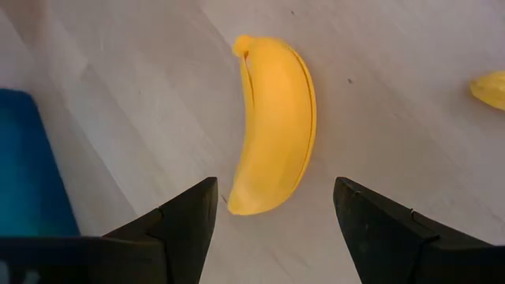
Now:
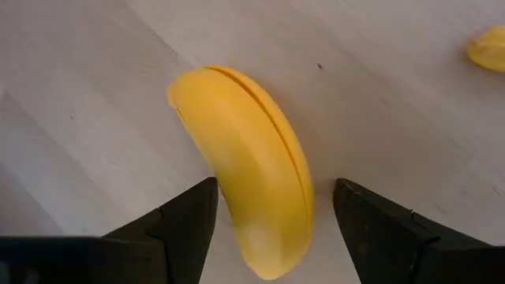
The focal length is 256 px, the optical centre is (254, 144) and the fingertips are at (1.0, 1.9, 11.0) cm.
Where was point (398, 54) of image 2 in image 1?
[415, 81]
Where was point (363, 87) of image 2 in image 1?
[382, 103]
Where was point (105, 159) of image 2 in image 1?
[162, 132]
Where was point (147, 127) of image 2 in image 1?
[200, 109]
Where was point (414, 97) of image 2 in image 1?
[423, 117]
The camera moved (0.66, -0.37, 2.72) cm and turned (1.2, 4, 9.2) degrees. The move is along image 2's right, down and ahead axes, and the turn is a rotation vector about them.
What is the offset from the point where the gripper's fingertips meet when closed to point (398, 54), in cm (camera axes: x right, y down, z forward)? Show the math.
In image 1: (415, 81)
Lens distortion: small
Without the rotation = (415, 81) rotated by (-1.2, -4, -9.2) degrees = (379, 67)
Parallax in x = 379 - 398 = -19 px
Pixels from centre = 379 - 254 = 125 px
Depth = (focal length * move right - pixels from centre * move ahead) / parallax = (256 * 0.66 - 125 * 2.72) / (-19) = (168.96 - 340) / (-19) = -171.04 / (-19) = 9.0 cm
Right of the camera = (x - centre x) * depth / focal length = (398 - 254) * 9.0 / 256 = 5.1 cm
Down from the camera = (y - centre y) * depth / focal length = (54 - 144) * 9.0 / 256 = -3.2 cm
From the fingertips = (right, down, depth) - fingertips = (5.1, -3.2, 9.0) - (1.0, 1.9, 11.0) = (4.1, -5.1, -2.0) cm
If I closed now, would that point be between the fingertips? no
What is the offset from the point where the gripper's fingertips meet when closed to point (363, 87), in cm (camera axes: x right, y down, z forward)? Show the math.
In image 1: (382, 103)
Lens distortion: small
Without the rotation = (382, 103) rotated by (-1.2, -4, -9.2) degrees = (353, 92)
Parallax in x = 353 - 363 = -10 px
Pixels from centre = 353 - 254 = 99 px
Depth = (focal length * move right - pixels from centre * move ahead) / parallax = (256 * 0.66 - 99 * 2.72) / (-10) = (168.96 - 269.28) / (-10) = -100.32 / (-10) = 10.0 cm
Right of the camera = (x - centre x) * depth / focal length = (363 - 254) * 10.0 / 256 = 4.3 cm
Down from the camera = (y - centre y) * depth / focal length = (87 - 144) * 10.0 / 256 = -2.2 cm
From the fingertips = (right, down, depth) - fingertips = (4.3, -2.2, 10.0) - (1.0, 1.9, 11.0) = (3.3, -4.1, -1.0) cm
If I closed now, would that point be between the fingertips? no
